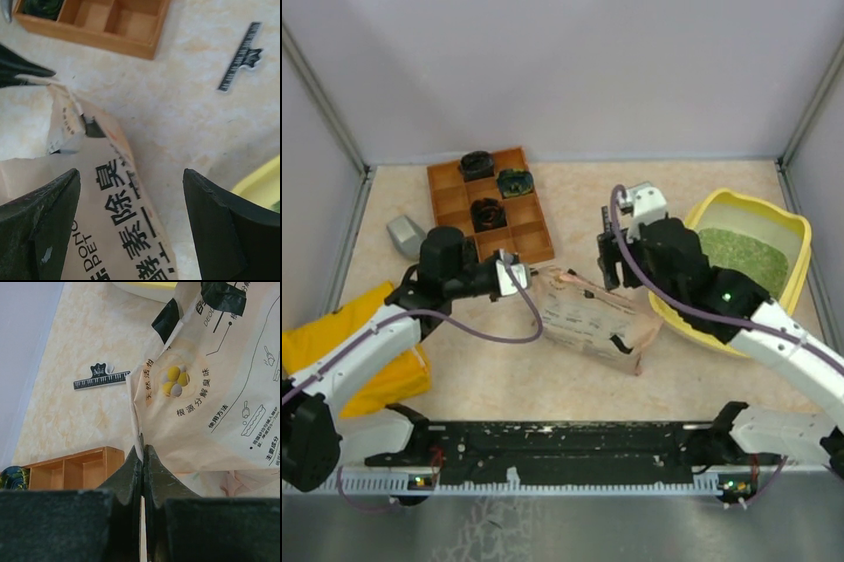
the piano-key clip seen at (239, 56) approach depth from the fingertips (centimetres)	28.5
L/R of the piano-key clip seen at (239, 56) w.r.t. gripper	right
